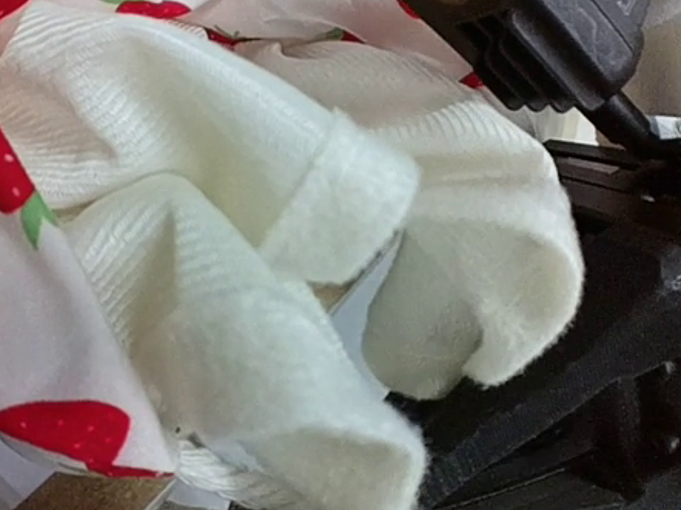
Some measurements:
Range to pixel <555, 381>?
approx. 7.2 centimeters
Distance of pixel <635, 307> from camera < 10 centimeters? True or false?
true
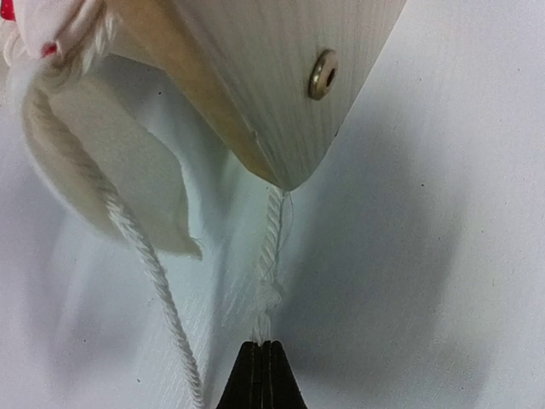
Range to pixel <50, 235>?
approx. 14.4 centimeters
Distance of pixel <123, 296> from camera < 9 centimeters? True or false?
false
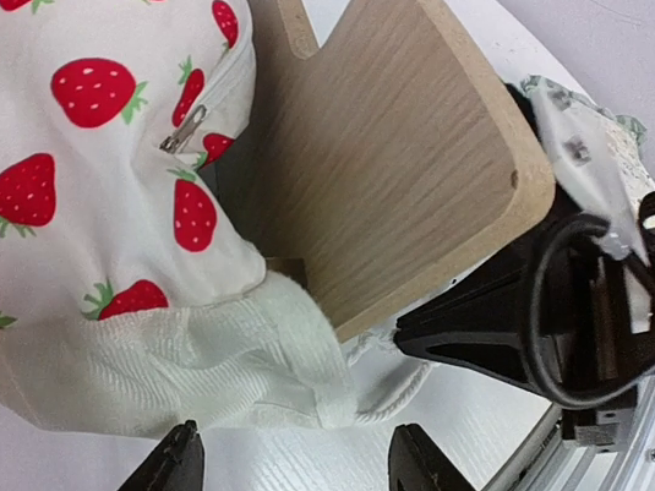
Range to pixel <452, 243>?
approx. 8.8 centimeters
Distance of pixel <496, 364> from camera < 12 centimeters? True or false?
false
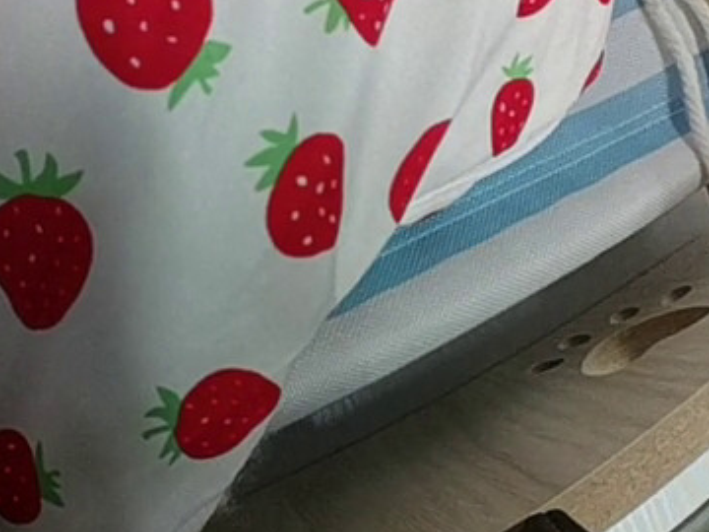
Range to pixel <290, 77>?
approx. 8.9 centimeters
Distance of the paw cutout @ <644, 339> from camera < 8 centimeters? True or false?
false
